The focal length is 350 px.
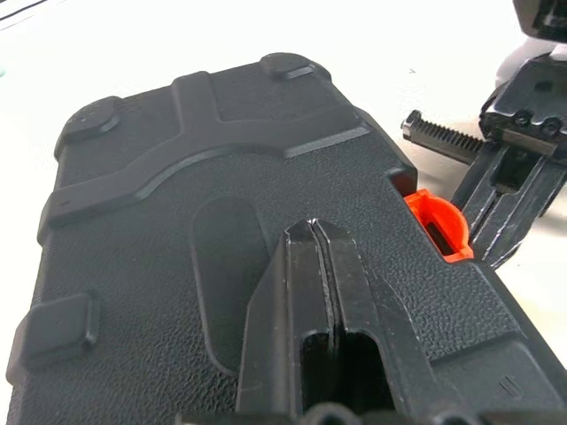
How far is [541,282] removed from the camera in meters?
0.130

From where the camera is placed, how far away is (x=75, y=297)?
104 mm

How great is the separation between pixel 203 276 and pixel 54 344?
0.145 ft

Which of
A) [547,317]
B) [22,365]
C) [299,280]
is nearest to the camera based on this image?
[299,280]

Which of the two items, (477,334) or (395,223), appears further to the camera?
(395,223)

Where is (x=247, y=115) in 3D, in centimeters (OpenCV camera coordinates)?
(-1.6, -4.5, 16.1)

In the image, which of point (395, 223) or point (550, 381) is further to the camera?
point (395, 223)

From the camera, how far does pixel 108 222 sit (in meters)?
0.126

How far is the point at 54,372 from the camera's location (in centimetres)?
9.3

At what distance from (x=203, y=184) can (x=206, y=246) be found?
30 millimetres

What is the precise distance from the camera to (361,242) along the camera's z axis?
4.21 inches

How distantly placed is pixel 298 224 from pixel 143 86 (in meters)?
0.207

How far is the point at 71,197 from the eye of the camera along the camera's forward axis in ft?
0.445

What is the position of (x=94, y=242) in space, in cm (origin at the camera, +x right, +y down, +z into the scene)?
(-6.6, 1.0, 12.1)

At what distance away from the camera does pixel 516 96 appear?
13.2 cm

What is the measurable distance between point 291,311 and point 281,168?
7.8cm

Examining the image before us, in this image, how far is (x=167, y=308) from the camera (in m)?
0.100

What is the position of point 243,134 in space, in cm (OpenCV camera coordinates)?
(-1.7, -3.4, 14.9)

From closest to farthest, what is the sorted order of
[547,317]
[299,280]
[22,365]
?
1. [299,280]
2. [22,365]
3. [547,317]

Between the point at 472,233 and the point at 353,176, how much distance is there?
51mm

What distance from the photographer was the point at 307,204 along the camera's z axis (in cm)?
11.8

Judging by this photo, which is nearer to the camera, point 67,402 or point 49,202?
point 67,402

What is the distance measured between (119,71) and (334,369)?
0.286 m
